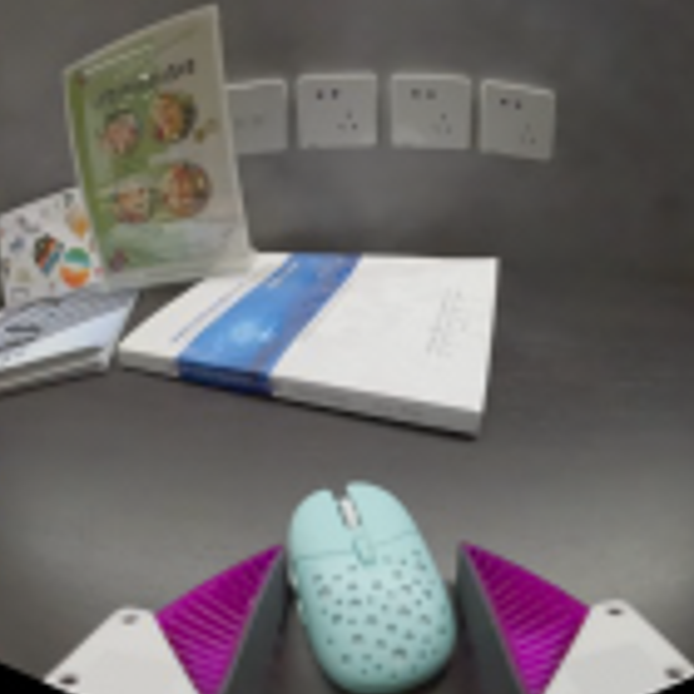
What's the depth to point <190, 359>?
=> Depth: 0.314 m.
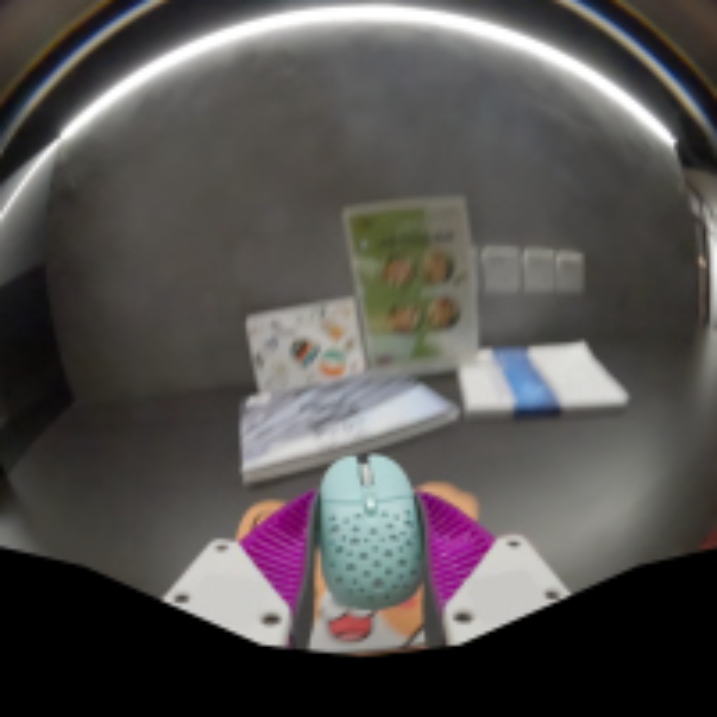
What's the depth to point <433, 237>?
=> Depth: 0.496 m.
